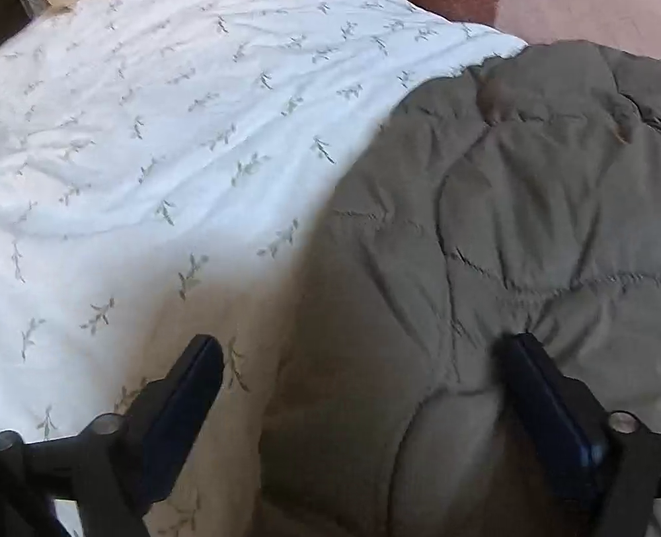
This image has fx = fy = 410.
Is the white sprigged sheet at (116,182) further away from the camera than the grey quilted jacket at (598,248)? True or false? true
What is the direct line distance between the grey quilted jacket at (598,248) and the white sprigged sheet at (116,182)? 25.9 cm
Range to pixel (486,282)? 10.9 cm
How far is pixel (562,226) from me, looking through this camera? 11.2 cm
what depth is pixel (195,54) at 31.1 cm
Need depth of pixel (509,468) from the camera. 7.9 cm
How far from the camera would you say pixel (444,401) is? 8.9 cm
Is pixel (636,426) further away from the camera than pixel (580,195)? True or false? false
